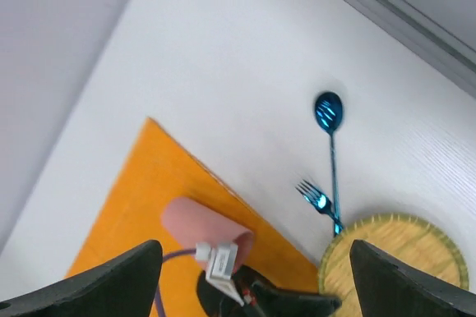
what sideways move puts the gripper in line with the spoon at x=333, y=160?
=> The side offset from the fingertips to the spoon at x=333, y=160 works out to 10.1 cm to the right.
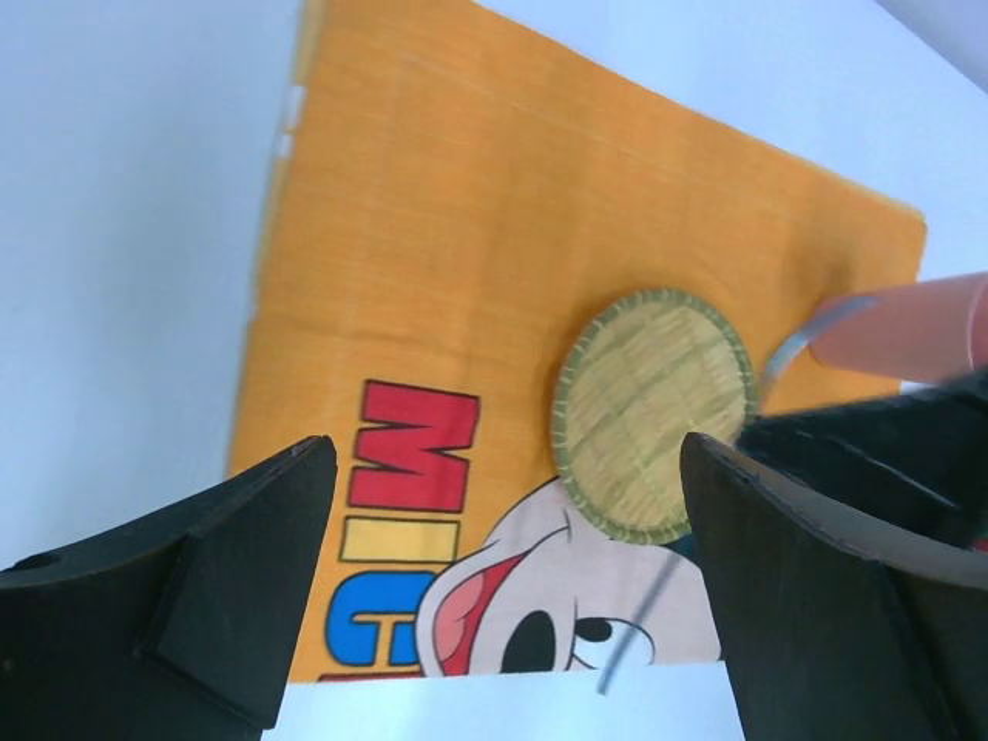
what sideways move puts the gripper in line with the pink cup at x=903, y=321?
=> The side offset from the fingertips to the pink cup at x=903, y=321 works out to 28.8 cm to the right.
